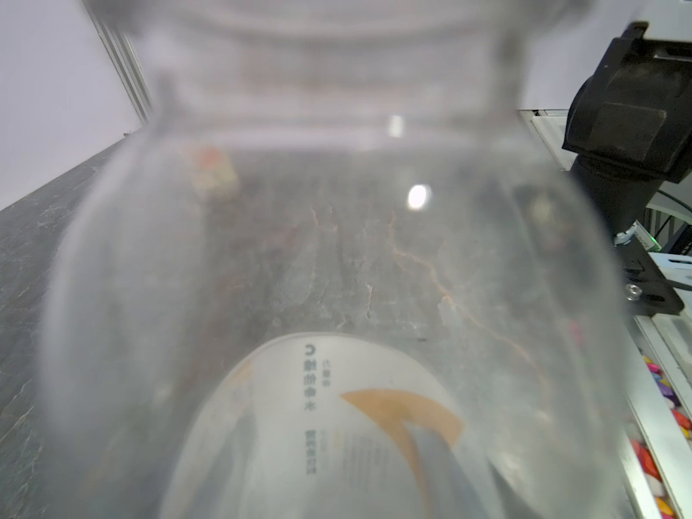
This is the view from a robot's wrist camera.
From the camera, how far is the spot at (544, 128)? approx. 47.6cm
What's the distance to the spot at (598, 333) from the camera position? approx. 23.0cm
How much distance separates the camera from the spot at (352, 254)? approx. 29.7cm
